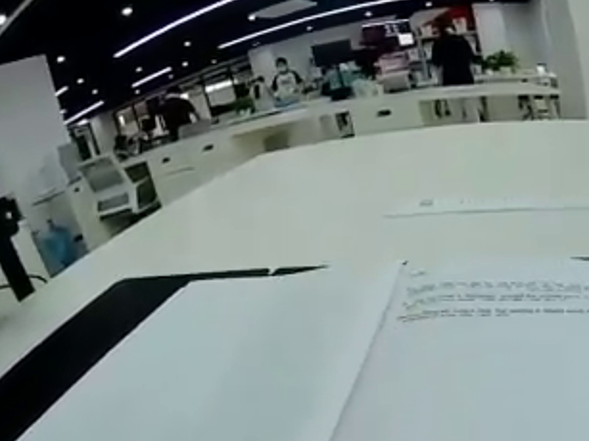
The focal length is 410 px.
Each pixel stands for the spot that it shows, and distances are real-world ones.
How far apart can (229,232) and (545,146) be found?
489 millimetres

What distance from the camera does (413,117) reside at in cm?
212.1

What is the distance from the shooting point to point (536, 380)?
12.7 centimetres

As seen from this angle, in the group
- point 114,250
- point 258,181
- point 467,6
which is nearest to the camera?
point 114,250

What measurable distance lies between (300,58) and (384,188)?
5872mm

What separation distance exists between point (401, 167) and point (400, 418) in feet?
1.52

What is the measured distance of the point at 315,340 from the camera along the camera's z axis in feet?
0.64

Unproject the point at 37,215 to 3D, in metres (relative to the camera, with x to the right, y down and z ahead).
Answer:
(-2.799, -0.181, 3.834)

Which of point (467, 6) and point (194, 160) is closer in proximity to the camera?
point (194, 160)

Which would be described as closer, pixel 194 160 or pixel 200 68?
pixel 194 160

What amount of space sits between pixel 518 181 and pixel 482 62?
5.17m

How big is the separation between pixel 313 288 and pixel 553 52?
3025mm

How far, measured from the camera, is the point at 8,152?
3680 millimetres

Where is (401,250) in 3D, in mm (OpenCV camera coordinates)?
(80, 20, 295)

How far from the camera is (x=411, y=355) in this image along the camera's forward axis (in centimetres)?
16.3

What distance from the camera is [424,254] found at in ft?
0.92

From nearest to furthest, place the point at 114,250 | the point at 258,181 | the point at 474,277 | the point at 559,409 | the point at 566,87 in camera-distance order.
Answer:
the point at 559,409, the point at 474,277, the point at 114,250, the point at 258,181, the point at 566,87

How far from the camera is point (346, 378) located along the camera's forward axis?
16.0 centimetres

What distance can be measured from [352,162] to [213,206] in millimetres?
239

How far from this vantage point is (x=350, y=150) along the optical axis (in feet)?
2.58

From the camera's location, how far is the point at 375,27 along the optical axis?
4.60m

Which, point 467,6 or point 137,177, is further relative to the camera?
point 467,6

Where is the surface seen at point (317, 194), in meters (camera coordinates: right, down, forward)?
(0.029, -0.033, 0.515)
